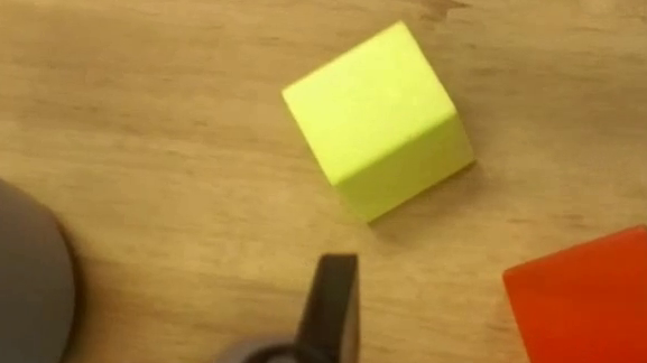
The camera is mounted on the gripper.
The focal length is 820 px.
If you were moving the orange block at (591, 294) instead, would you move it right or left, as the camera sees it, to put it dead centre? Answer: left
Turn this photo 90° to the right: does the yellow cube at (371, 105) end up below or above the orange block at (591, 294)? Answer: above
